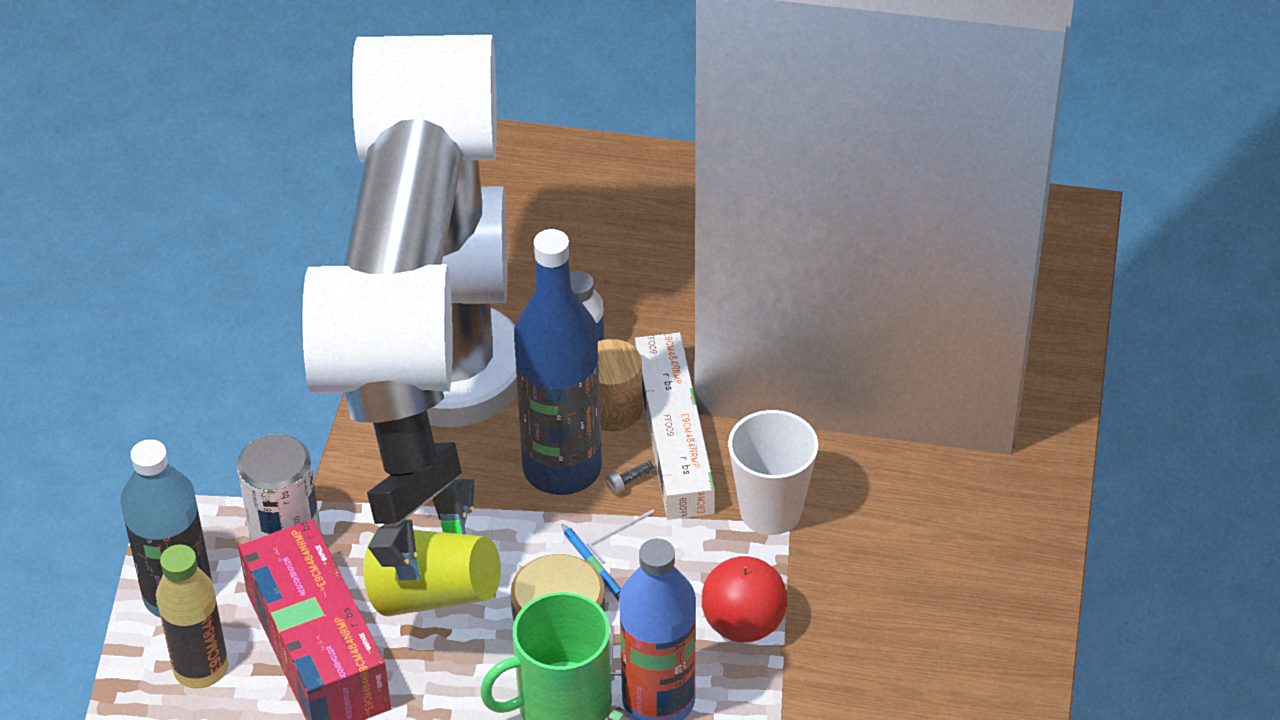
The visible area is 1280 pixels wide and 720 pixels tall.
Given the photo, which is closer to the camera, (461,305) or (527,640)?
(527,640)

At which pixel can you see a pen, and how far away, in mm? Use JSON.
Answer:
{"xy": [591, 560], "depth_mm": 2634}

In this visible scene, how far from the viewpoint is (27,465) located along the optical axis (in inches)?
146.01

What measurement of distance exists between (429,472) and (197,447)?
130.4cm

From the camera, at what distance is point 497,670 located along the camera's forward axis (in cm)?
245.5

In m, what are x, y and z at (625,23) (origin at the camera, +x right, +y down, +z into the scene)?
(-0.022, -0.504, 4.283)

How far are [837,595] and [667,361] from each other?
302 millimetres

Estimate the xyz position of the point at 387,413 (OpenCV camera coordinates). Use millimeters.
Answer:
(-214, 45, 2425)

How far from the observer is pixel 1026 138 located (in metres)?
2.428

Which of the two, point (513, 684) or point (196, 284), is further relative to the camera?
point (196, 284)

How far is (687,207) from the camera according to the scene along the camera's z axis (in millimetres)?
2958

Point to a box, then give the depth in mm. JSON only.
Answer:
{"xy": [314, 625], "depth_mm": 2508}

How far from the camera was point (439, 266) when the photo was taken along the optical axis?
7.991 feet

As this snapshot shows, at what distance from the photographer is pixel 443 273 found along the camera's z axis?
2419 mm

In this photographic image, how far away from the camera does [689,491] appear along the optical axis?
265.1cm

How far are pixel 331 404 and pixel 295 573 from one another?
123.8cm

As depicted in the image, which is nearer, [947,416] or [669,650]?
[669,650]

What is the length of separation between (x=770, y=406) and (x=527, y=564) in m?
0.302

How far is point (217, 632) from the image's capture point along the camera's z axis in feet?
8.261
